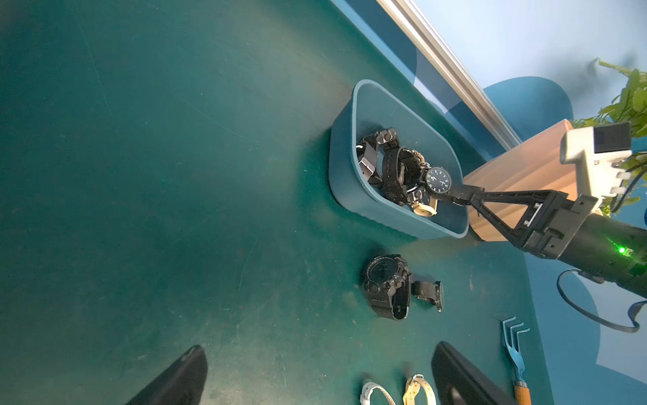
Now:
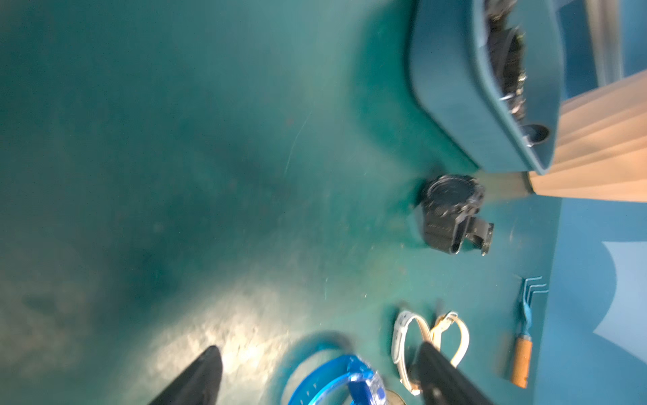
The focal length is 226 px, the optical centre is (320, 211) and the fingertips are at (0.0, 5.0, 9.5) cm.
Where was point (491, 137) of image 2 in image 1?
[405, 221]
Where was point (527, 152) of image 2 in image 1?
[437, 227]
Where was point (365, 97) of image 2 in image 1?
[301, 215]
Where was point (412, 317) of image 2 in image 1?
[372, 388]
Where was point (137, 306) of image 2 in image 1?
out of view
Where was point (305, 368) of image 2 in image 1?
out of view
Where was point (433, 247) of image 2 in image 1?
[384, 317]
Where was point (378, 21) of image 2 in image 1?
[303, 164]
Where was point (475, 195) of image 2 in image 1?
[399, 271]
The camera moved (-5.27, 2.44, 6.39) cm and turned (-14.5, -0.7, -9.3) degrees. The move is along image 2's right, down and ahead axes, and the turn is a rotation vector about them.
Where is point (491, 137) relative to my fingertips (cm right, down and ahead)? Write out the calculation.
Same point in image 1: (405, 221)
Lens distortion: small
Without the rotation = (405, 221) rotated by (14.5, 0.7, 9.3) degrees = (411, 178)
Disparity in x = 411 - 491 = -80 px
Pixels from centre = 411 - 320 = 91 px
Depth = (focal length × move right - pixels from centre × move ahead) / disparity = (226 × (-5.27) - 91 × 6.39) / (-80) = (-1191.02 - 581.49) / (-80) = -1772.51 / (-80) = 22.2 cm
Right of the camera ≈ 16.9 cm
Down from the camera ≈ -6.8 cm
Offset = (right, down, depth) - fingertips = (16.9, -6.8, 22.2) - (0.0, 5.0, 9.5) = (16.9, -11.8, 12.7) cm
Between the fingers? no
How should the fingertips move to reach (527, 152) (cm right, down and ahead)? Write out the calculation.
Same point in image 1: (437, 227)
Lens distortion: small
Without the rotation = (437, 227) rotated by (14.5, 0.7, 9.3) degrees = (441, 189)
Disparity in x = 441 - 527 = -86 px
Pixels from centre = 441 - 320 = 121 px
Depth = (focal length × move right - pixels from centre × move ahead) / disparity = (226 × (-5.27) - 121 × 6.39) / (-86) = (-1191.02 - 773.19) / (-86) = -1964.21 / (-86) = 22.8 cm
Right of the camera ≈ 20.9 cm
Down from the camera ≈ -5.6 cm
Offset = (right, down, depth) - fingertips = (20.9, -5.6, 22.8) - (0.0, 5.0, 9.5) = (20.9, -10.6, 13.3) cm
Between the fingers? no
